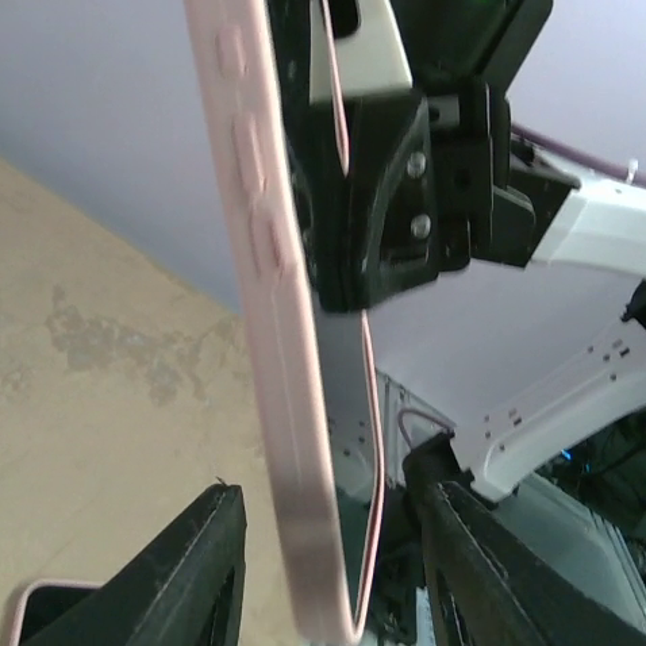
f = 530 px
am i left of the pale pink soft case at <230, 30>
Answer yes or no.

no

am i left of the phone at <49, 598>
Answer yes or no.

no

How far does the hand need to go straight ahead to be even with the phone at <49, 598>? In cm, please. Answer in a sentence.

Along where the gripper points, the separation between its tips and the phone at <49, 598> is 15.5 cm.

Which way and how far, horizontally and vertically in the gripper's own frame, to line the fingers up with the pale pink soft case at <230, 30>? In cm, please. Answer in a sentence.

The gripper should go 1.5 cm to the left and 7.7 cm up.

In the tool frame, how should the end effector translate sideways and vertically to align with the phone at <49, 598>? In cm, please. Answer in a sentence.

It's 18.1 cm to the left and 23.1 cm down in the gripper's frame.

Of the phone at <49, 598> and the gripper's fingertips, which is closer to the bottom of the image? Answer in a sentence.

The phone at <49, 598> is nearer the bottom of the image than the gripper's fingertips.

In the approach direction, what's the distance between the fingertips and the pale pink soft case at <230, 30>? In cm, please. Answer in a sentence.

Along the gripper's pointing direction, the pale pink soft case at <230, 30> lies ahead of the fingertips by 1.4 cm.

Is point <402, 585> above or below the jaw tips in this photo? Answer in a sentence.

In the photo, point <402, 585> is below the jaw tips.

